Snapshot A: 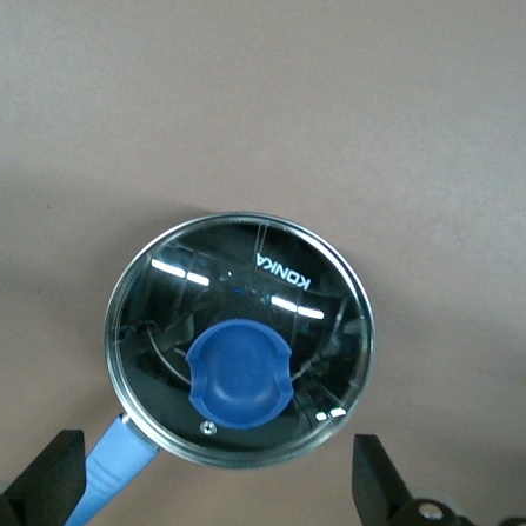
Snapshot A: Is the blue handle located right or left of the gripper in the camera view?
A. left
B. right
A
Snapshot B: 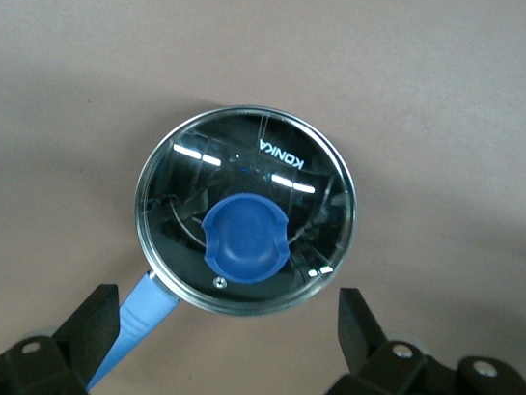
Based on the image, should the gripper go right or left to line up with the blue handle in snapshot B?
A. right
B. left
B
